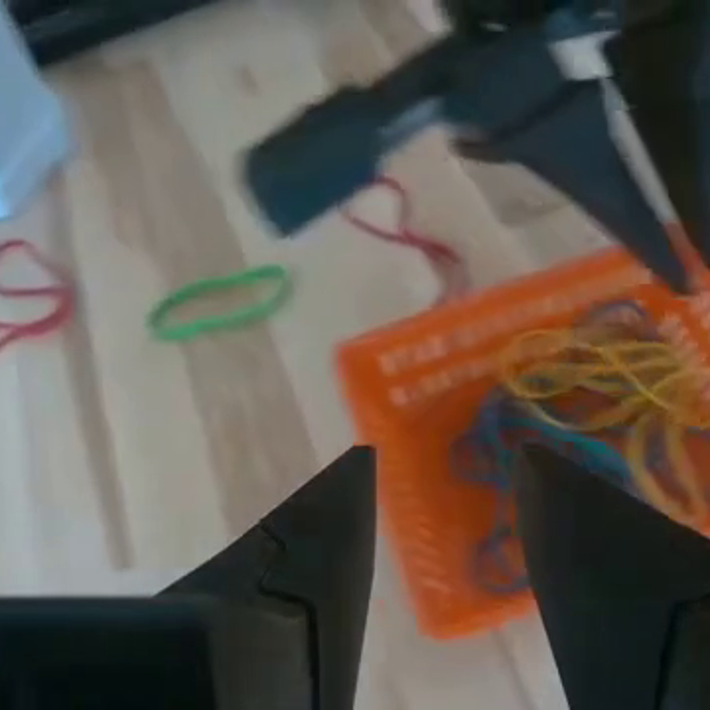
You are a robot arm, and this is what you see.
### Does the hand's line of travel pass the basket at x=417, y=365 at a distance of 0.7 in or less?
no

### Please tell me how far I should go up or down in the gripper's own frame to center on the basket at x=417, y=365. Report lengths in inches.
1.6 in down

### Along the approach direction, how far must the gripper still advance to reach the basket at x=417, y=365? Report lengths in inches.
6.0 in

